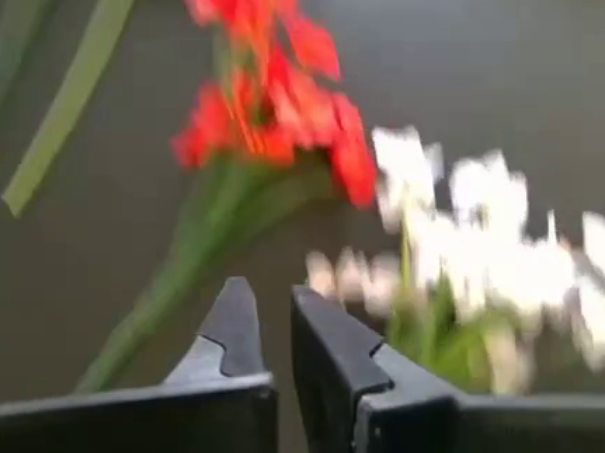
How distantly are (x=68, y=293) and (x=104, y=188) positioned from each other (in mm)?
77

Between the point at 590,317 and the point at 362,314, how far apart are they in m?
0.119

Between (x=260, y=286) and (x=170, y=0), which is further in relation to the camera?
(x=170, y=0)

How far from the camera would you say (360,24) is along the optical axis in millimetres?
300

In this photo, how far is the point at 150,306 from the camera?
11.40 inches

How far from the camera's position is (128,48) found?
320 mm

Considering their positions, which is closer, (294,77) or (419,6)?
(294,77)

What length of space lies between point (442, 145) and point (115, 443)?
275 millimetres

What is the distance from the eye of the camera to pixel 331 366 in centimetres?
7.1

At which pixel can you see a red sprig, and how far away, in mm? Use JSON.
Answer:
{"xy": [267, 93], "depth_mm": 256}

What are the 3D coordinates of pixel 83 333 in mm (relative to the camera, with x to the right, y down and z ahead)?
(-149, 72, 294)

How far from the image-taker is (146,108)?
1.018 feet

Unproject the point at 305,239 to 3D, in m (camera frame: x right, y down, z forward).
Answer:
(0.001, 0.008, 0.285)

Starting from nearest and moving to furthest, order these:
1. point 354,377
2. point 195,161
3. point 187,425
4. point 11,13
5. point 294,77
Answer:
point 187,425, point 354,377, point 294,77, point 195,161, point 11,13

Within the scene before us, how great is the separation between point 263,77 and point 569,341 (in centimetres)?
22.2

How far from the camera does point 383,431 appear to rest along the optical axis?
5.4cm

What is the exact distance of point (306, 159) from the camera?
0.286m

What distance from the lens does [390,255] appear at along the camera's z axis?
0.277 meters
